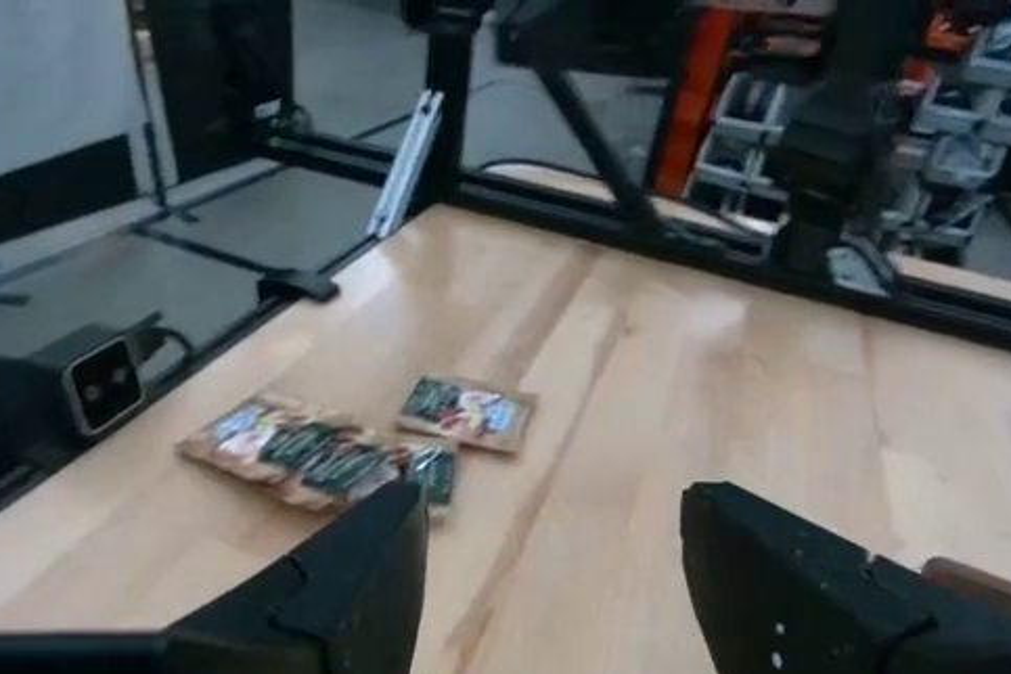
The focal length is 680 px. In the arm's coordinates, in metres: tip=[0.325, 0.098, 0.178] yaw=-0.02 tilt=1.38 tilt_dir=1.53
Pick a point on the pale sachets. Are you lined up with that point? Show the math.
Pale sachets: pixel (348, 444)
Going straight down, the gripper lands: below the picture
Offset right in the picture: about -0.071 m
Offset up in the picture: about 0.208 m
Picture right, in the arm's axes = (cos(yaw), sin(yaw)) = (cos(-0.02), sin(-0.02)) = (1.000, -0.020)
Picture up, in the arm's axes = (-sin(yaw), cos(yaw)) = (0.020, 1.000)
Move = offset right * picture right + offset up * picture up = -0.071 * (1.000, -0.020) + 0.208 * (0.020, 1.000) = (-0.067, 0.209) m
Target = tip + move = (0.325, 0.098) + (-0.067, 0.209) = (0.258, 0.307) m
Distance to move = sqrt((-0.067)^2 + 0.209^2) = 0.219 m
Lined up (within 0.02 m)? 0.219 >= 0.02, so no
